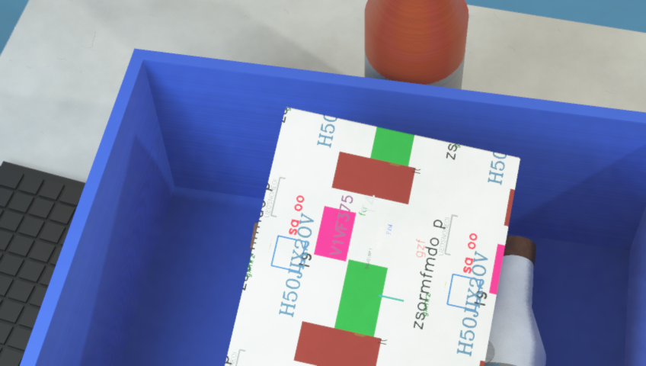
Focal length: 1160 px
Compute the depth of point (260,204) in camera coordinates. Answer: 38.5 inches
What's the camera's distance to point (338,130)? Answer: 29.8 inches
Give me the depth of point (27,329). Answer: 35.7 inches
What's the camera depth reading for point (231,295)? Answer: 36.7 inches
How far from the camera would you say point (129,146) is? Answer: 33.4 inches
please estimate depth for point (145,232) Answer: 36.3 inches
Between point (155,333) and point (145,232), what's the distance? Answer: 3.1 inches
